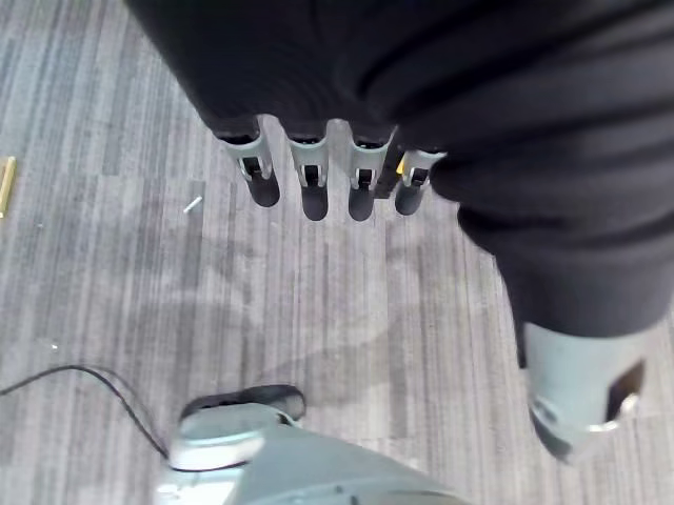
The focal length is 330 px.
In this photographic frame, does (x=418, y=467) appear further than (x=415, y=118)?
Yes

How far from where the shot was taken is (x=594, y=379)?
0.235 feet

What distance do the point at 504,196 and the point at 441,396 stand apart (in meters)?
0.573

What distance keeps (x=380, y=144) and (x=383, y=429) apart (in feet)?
1.716

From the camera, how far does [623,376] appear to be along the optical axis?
71 millimetres

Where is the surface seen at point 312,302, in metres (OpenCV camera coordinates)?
(-0.054, 0.056, 0.585)

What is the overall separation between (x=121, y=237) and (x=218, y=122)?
60.5 centimetres

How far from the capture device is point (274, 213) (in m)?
0.622

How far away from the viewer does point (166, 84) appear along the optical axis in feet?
2.149

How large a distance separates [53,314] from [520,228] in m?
0.694

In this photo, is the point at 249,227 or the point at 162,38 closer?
the point at 162,38

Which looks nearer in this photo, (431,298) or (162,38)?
(162,38)

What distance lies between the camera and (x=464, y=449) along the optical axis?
21.82 inches

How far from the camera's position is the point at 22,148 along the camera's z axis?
59.6 centimetres

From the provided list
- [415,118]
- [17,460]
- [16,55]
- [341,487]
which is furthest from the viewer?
[16,55]

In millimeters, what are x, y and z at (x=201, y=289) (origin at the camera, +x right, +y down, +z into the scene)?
(-245, 33, 576)

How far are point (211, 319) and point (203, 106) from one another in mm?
530

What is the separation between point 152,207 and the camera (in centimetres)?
60.6

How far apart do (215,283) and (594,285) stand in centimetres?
58.6

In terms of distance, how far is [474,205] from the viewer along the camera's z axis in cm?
7.0

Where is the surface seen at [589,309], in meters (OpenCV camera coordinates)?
(0.048, 0.008, 0.063)

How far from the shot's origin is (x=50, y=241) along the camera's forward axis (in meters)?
0.560

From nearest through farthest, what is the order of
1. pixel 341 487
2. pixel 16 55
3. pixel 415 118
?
pixel 415 118, pixel 341 487, pixel 16 55
